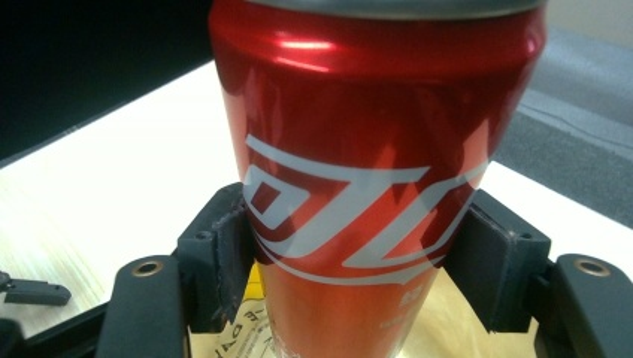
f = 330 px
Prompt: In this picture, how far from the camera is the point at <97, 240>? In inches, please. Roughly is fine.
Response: Depth: 12 in.

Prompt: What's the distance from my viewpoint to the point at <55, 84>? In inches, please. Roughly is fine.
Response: Roughly 30 in from the viewpoint.

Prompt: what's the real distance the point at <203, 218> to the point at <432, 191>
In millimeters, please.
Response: About 51 mm apart.

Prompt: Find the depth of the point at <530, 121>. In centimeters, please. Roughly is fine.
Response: It's 136 cm away.

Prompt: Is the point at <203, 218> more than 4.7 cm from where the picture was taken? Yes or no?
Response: Yes.

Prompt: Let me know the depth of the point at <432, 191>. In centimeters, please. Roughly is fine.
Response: Looks like 6 cm.

